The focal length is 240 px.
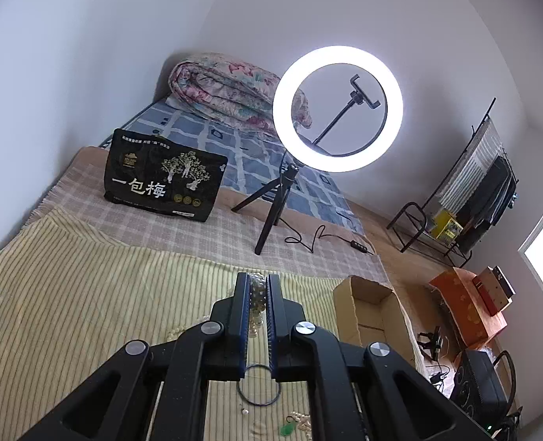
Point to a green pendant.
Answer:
[288, 429]

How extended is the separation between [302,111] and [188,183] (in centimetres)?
83.9

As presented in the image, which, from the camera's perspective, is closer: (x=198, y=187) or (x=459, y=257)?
(x=198, y=187)

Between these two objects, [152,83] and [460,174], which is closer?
[152,83]

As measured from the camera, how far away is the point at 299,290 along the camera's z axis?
0.493 metres

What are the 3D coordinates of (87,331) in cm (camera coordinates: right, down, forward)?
(-24.0, 14.9, 22.7)

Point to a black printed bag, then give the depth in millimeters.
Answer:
(165, 179), 434 millimeters

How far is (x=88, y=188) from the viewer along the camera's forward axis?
39.6 cm

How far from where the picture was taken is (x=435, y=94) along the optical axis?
1.510 meters

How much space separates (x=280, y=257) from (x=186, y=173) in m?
0.279

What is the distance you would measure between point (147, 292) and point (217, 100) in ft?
3.197

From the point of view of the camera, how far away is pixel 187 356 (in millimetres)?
61

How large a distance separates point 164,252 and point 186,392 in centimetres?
38.4

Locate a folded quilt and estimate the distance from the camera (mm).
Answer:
[224,85], 988 mm

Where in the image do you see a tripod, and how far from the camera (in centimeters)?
(269,224), 52.7 centimeters

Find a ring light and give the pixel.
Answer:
(338, 109)

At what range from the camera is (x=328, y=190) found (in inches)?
44.08

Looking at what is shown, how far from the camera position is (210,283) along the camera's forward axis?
400 mm

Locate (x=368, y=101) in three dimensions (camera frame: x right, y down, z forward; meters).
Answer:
(0.179, -0.214, 0.379)

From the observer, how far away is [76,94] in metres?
0.318

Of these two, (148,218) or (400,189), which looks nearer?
(148,218)

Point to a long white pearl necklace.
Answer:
[257, 305]

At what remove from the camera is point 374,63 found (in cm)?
32.9
